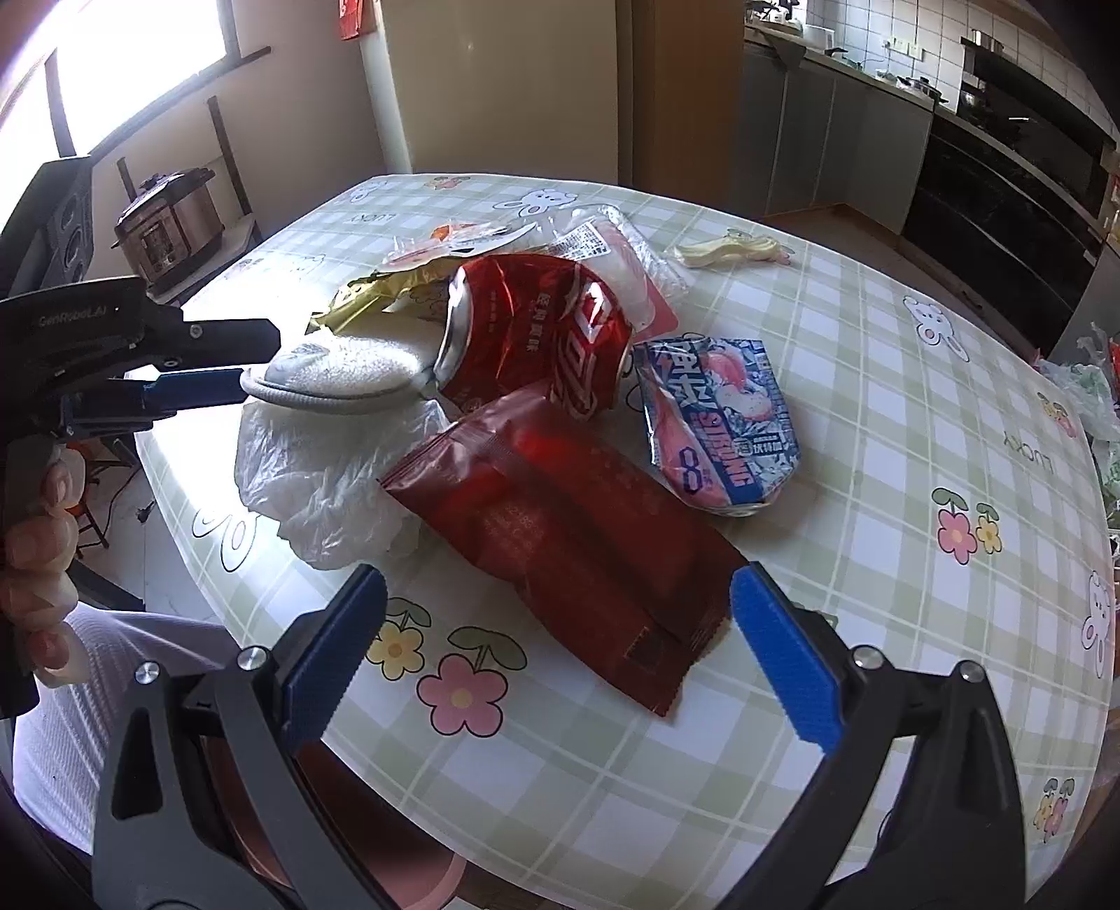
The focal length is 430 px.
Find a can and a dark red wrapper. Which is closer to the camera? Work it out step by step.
Can: at (540, 337), depth ≈ 21.3 cm
Dark red wrapper: at (575, 547), depth ≈ 15.9 cm
Comparison: 15.9 < 21.3
Closer to the camera: dark red wrapper
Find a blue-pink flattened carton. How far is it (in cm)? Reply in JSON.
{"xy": [715, 421], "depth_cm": 22.1}
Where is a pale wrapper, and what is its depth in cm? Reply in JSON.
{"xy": [729, 253], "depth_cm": 35.4}
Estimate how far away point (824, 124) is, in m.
1.055
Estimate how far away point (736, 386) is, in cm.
23.4
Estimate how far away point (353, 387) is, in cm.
16.7
